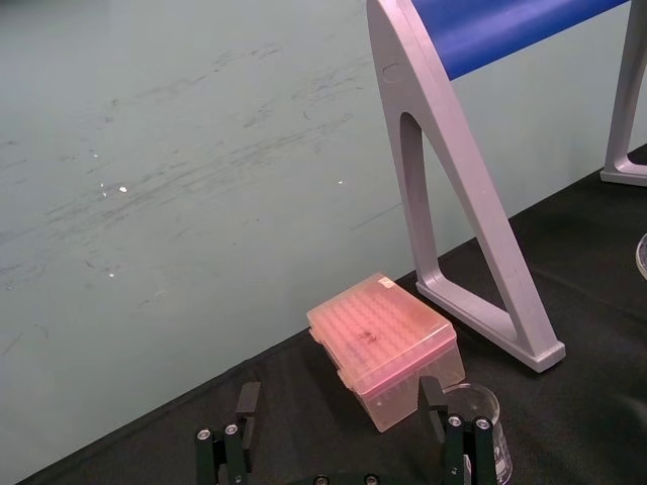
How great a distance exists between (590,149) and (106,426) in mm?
1120

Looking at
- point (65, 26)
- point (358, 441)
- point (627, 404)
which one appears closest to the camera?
point (627, 404)

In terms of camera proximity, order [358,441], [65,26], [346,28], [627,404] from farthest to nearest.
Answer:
[346,28] > [65,26] > [358,441] > [627,404]

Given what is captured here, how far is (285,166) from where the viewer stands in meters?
0.677

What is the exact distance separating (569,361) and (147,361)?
665 millimetres

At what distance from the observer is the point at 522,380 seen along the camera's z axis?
0.895 feet

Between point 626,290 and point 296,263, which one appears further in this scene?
point 296,263

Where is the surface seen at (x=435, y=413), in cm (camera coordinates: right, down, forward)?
(4.3, 6.8, 15.9)

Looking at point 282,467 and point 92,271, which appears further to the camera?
point 92,271

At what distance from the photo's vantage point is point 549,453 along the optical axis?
0.731 feet

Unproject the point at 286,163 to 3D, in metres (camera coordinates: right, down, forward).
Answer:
(-0.068, -0.134, 0.675)

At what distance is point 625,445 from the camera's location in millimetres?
210

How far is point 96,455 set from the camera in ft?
1.303

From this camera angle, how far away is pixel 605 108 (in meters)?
0.831

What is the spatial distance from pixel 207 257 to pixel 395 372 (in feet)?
1.607

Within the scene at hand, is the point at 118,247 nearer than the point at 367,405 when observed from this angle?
No

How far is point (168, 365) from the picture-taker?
2.359 ft

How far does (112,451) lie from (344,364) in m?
0.275

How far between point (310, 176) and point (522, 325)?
48.8 centimetres

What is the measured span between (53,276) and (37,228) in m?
0.078

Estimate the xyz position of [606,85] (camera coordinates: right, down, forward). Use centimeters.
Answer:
(56.9, -32.2, 81.0)

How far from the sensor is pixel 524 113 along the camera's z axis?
77.9 cm

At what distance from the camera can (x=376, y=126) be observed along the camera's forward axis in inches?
27.73
